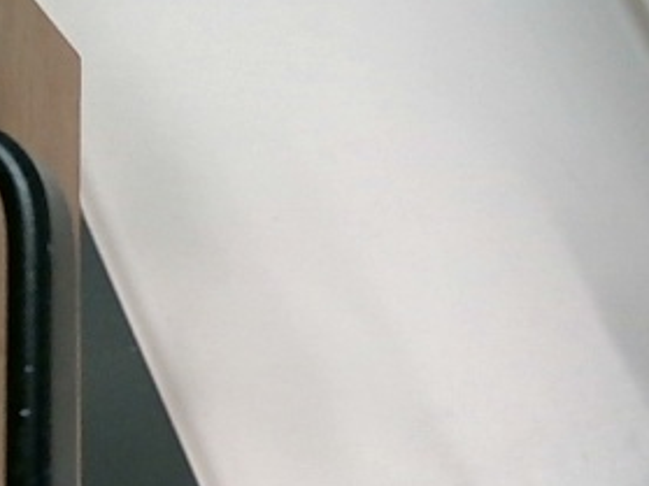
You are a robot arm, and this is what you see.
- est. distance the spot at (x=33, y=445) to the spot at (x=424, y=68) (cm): 32.4
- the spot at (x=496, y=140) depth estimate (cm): 41.0
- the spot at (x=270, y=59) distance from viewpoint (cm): 42.8
